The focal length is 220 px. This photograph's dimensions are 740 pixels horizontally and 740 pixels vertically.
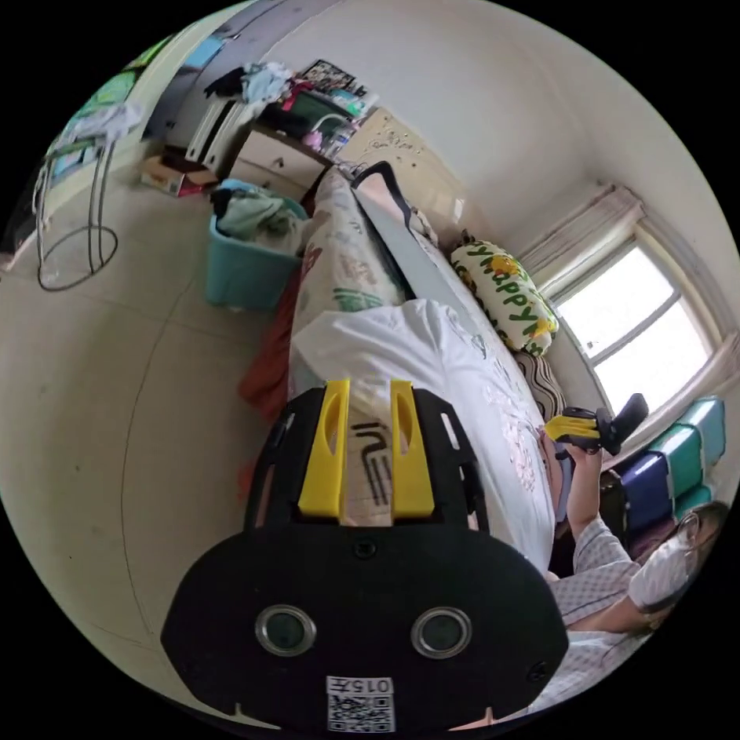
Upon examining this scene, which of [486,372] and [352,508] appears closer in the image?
[352,508]

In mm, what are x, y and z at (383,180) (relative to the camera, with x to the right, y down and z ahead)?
(80, -1130, 1043)

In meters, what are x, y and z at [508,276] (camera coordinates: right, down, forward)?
(1.094, -0.747, 1.473)

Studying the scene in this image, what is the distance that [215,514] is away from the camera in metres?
0.391

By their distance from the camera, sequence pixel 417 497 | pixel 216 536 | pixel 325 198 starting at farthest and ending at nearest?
1. pixel 325 198
2. pixel 216 536
3. pixel 417 497

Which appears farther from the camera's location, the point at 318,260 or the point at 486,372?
the point at 486,372

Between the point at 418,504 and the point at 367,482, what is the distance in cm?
13.6

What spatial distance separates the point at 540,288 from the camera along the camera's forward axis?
1.754m

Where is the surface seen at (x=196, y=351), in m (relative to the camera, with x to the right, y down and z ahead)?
(-0.538, -0.060, 0.562)

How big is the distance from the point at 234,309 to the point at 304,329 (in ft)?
2.030

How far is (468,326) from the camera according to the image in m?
0.697

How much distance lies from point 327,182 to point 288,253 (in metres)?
0.561

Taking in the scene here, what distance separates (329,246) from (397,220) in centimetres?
102.4

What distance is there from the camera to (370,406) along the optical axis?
8.44 inches

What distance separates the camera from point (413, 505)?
0.060 m

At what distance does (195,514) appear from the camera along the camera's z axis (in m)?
0.359

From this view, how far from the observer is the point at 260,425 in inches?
23.52

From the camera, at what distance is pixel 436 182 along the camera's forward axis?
1510 mm

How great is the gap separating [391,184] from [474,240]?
3.820 ft

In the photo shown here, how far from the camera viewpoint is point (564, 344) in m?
1.557

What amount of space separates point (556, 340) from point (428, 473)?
91.19 inches

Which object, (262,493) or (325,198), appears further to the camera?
(325,198)

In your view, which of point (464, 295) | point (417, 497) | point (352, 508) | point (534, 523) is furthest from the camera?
point (464, 295)
